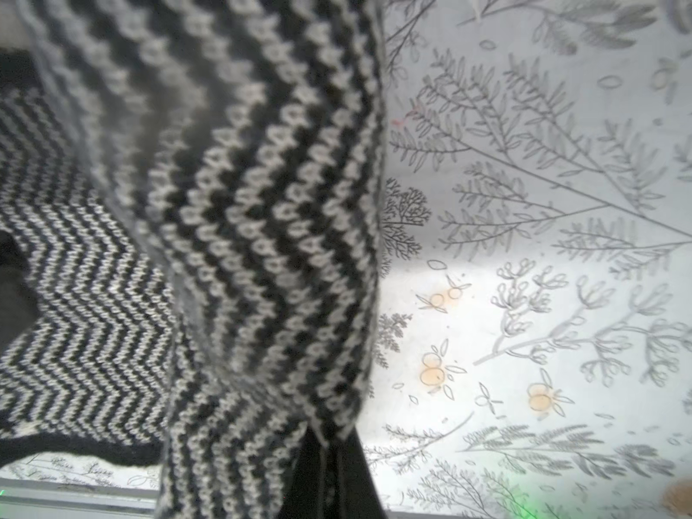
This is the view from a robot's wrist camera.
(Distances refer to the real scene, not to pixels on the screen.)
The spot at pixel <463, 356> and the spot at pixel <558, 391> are 53 millimetres apart.
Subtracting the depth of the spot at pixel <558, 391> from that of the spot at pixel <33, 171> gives -41 millimetres.
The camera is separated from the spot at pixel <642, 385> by 156 millimetres.
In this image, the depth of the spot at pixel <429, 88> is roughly 121 millimetres.
